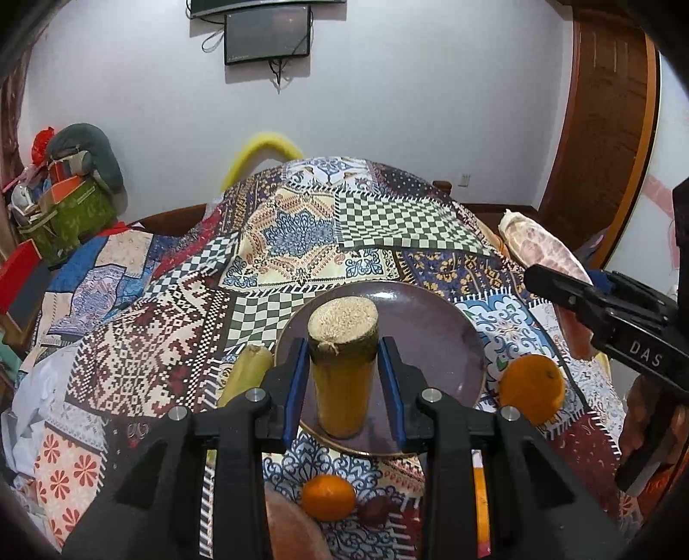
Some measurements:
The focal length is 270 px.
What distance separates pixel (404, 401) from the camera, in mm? 76 millimeters, roughly.
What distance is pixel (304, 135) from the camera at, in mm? Pixel (304, 135) sits about 1205 millimeters away.
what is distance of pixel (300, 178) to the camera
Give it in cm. 49.4 centimeters, roughly.
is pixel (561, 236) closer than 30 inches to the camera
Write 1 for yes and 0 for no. 0
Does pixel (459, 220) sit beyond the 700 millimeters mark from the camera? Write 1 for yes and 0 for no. 0
